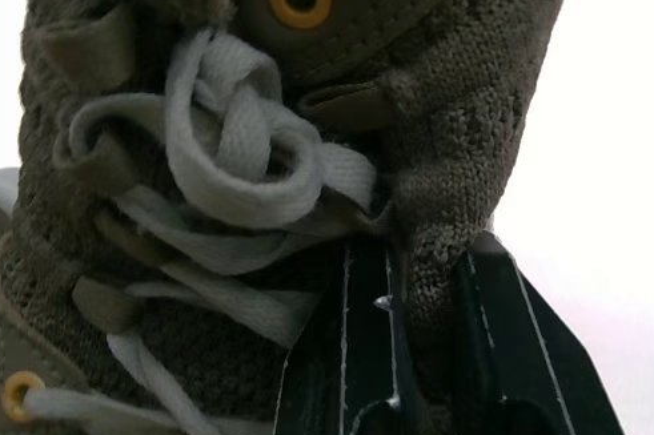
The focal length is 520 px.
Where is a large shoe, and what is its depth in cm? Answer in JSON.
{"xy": [209, 5], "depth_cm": 6.5}
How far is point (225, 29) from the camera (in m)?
0.068
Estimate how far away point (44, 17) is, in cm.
7.0
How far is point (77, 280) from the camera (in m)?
0.090
